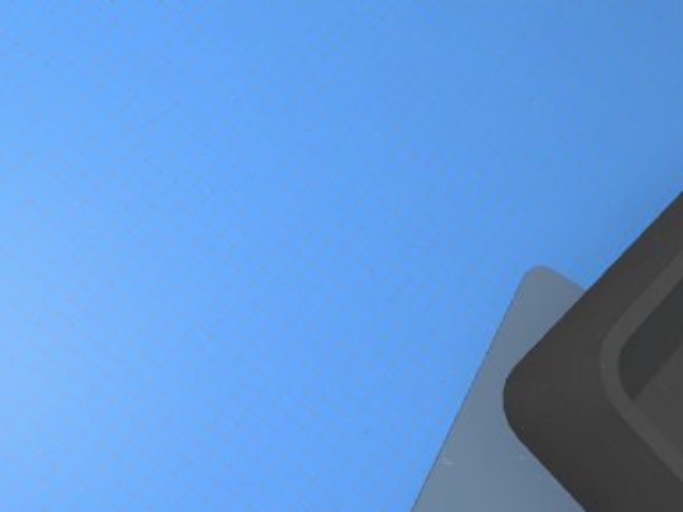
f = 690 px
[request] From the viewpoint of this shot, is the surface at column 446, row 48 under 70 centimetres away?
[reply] yep
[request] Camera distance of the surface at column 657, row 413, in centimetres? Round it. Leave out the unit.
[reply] 37
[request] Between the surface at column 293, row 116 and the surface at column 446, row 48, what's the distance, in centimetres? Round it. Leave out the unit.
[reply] 11
